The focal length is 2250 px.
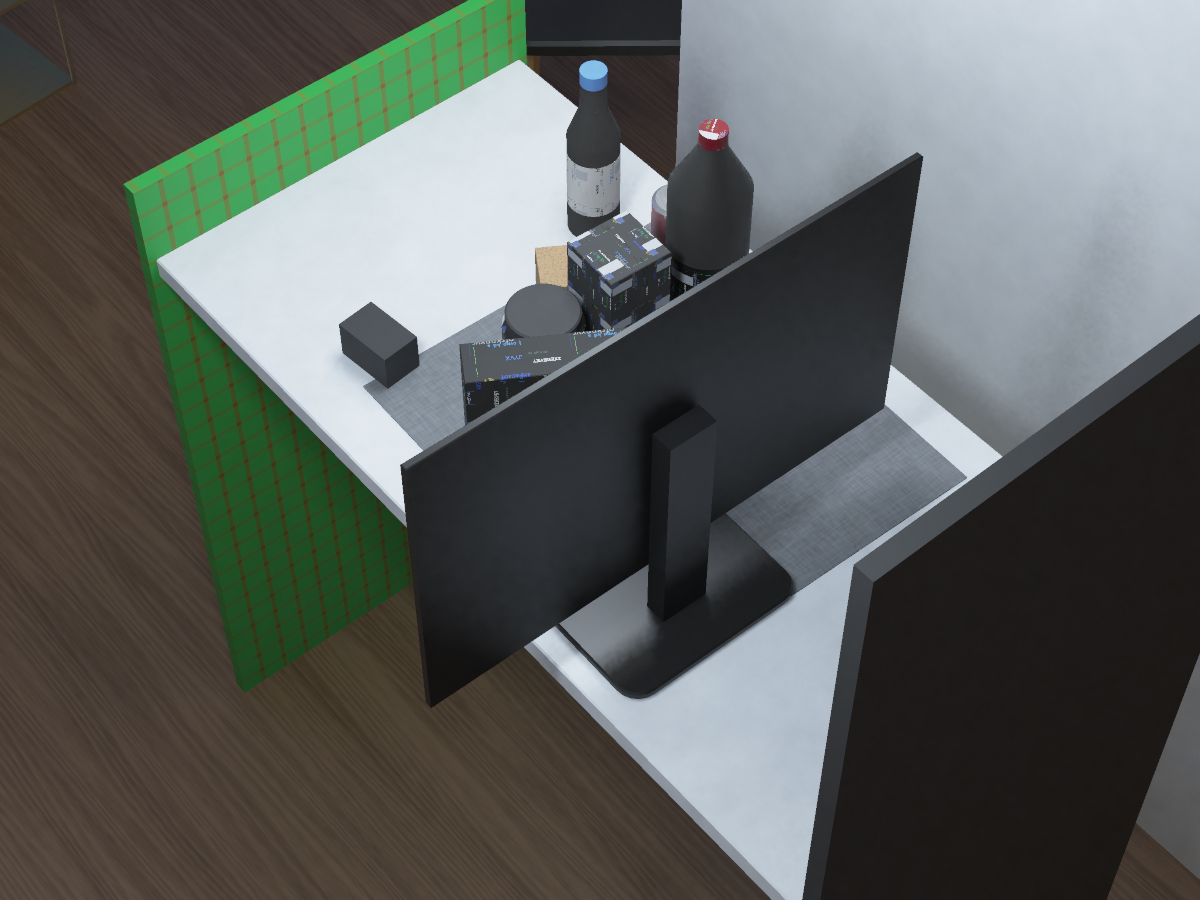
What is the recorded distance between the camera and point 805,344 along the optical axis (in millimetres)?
2101

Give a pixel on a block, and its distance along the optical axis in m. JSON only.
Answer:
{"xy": [379, 344], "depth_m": 2.393}

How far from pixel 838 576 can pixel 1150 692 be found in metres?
0.33

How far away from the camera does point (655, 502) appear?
6.842 ft

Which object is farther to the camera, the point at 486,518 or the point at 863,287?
the point at 863,287

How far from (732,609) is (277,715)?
116.6 centimetres

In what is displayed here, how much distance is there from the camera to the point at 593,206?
8.241 ft

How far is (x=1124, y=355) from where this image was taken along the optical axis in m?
2.58

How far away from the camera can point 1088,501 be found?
1.78 metres

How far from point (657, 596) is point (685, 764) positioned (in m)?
0.17

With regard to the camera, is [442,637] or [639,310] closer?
[442,637]

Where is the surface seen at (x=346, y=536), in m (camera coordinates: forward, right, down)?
(3.152, -0.356, 0.121)

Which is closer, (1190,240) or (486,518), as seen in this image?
(486,518)

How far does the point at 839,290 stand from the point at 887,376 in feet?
0.67

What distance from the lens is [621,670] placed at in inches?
85.79

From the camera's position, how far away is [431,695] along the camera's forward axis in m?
2.06

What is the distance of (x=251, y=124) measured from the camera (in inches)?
99.04

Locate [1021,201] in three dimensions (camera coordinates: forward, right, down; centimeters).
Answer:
(258.8, 48.5, -28.6)
